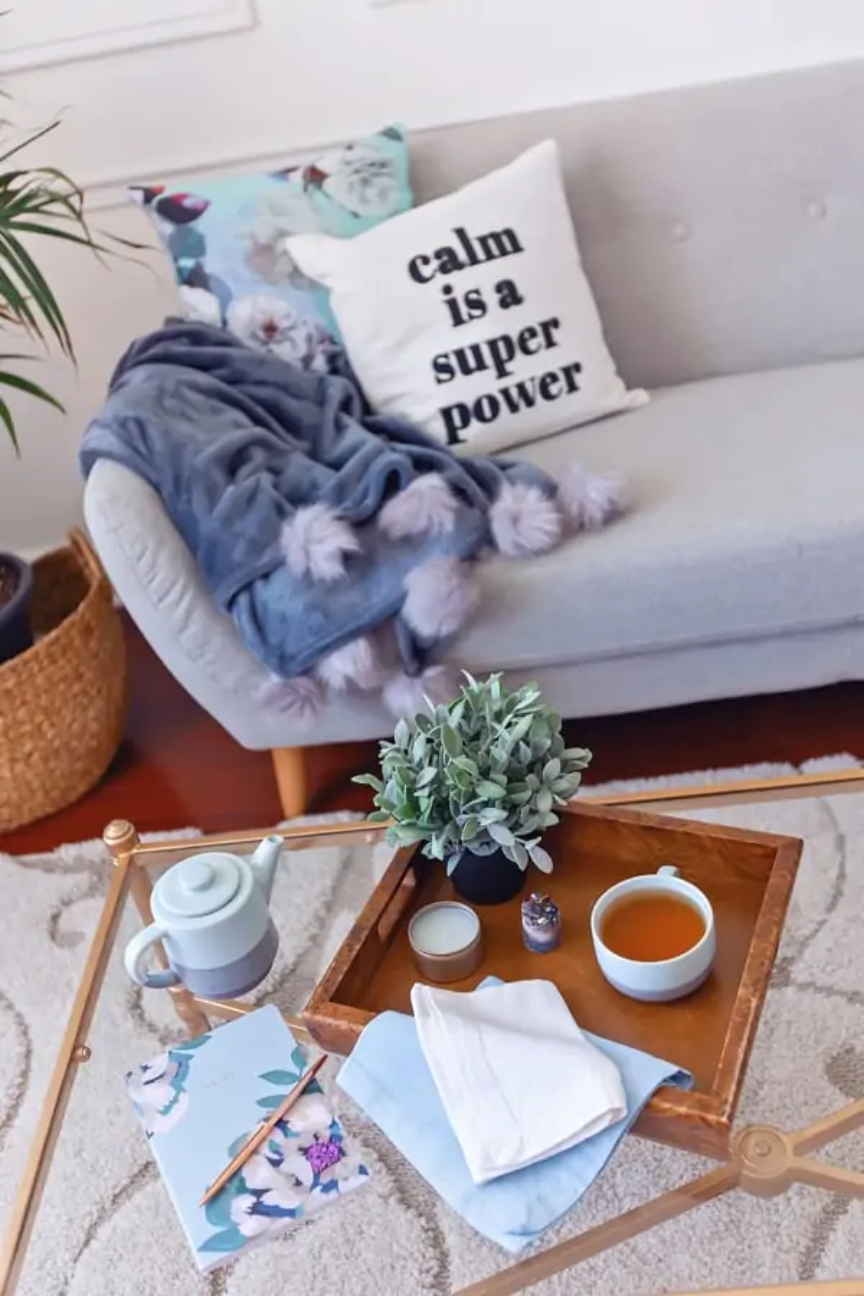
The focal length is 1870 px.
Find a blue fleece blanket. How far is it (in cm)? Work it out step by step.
Position in the image: (275, 470)
Edges: (115, 375), (431, 647)
Apparent span = sqrt((431 - 115)**2 + (647 - 375)**2) = 417 px
True span ~ 48.4 cm
Distance from the camera = focal length * true span / apparent span = 1870 * 48.4 / 417 = 217.0 cm
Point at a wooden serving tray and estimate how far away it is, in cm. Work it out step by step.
Position in the image: (572, 965)
Edges: (343, 948), (771, 961)
Apparent span = sqrt((771 - 343)**2 + (961 - 948)**2) = 428 px
True span ~ 38.4 cm
Distance from the camera = focal length * true span / apparent span = 1870 * 38.4 / 428 = 167.8 cm
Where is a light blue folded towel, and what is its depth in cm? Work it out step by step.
Position in the image: (439, 1151)
Edges: (342, 1087), (604, 1165)
Apparent span = sqrt((604 - 342)**2 + (1165 - 1087)**2) = 273 px
True span ~ 22.5 cm
Distance from the camera = focal length * true span / apparent span = 1870 * 22.5 / 273 = 154.1 cm
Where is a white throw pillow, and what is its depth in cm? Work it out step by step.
Position in the image: (475, 313)
Edges: (297, 235), (634, 408)
Apparent span = sqrt((634 - 297)**2 + (408 - 235)**2) = 379 px
True span ~ 48.0 cm
Distance from the camera = focal length * true span / apparent span = 1870 * 48.0 / 379 = 236.8 cm
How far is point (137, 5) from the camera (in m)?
2.566
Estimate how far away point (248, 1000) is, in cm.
176.0
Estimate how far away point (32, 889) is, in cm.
234.6
